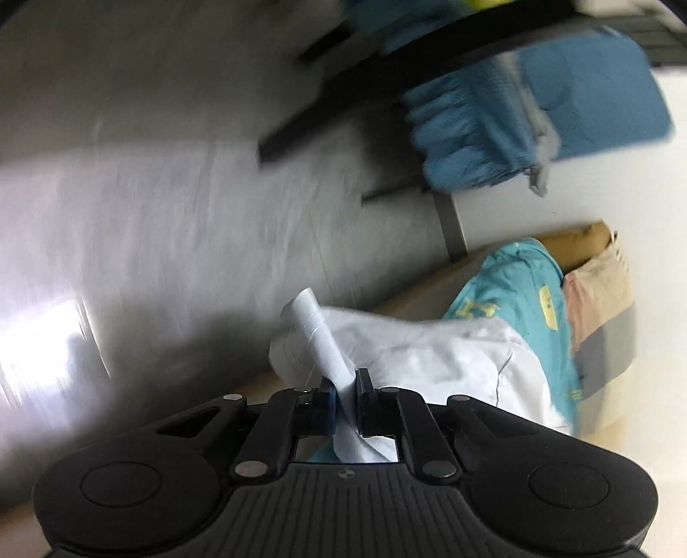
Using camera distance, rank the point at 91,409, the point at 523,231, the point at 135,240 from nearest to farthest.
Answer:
1. the point at 91,409
2. the point at 135,240
3. the point at 523,231

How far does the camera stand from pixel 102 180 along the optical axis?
0.341 meters

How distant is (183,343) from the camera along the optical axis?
16.83 inches

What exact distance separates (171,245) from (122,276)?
3.60 inches

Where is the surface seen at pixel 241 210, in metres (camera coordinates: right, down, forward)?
(-0.184, -0.154, 0.524)

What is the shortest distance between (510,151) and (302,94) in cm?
49.5

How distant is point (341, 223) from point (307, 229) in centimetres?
10.5

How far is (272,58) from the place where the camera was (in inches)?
23.49

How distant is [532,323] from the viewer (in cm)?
33.2

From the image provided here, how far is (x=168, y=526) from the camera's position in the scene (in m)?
0.040

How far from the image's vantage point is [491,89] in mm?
458

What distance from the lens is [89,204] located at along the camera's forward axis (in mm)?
327

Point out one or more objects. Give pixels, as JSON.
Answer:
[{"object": "white shirt", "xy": [412, 352]}, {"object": "blue chair", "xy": [593, 95]}]

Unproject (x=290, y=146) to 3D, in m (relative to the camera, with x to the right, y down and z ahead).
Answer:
(-0.097, -0.264, 0.504)

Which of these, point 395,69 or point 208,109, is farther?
point 208,109

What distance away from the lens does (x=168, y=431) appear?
0.235 ft

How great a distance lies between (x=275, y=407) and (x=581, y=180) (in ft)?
3.462

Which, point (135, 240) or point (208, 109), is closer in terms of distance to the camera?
point (135, 240)
